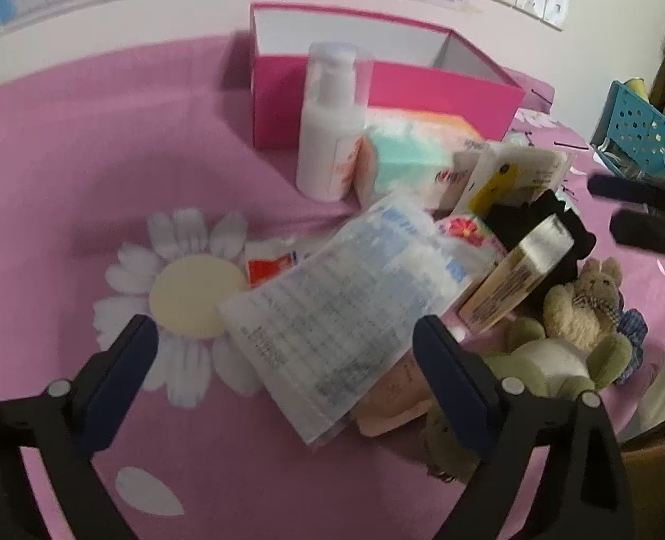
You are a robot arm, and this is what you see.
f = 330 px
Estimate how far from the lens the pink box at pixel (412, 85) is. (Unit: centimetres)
Around 25.4cm.

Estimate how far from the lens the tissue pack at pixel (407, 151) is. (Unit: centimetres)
Around 23.0cm.

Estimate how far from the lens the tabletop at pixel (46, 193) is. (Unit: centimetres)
Around 21.3cm.

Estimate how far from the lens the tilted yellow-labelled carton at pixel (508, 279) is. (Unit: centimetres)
Around 16.3cm.

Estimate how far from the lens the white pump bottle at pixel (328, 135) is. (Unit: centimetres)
Around 21.0cm.

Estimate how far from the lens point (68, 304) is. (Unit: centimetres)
Around 17.0cm.

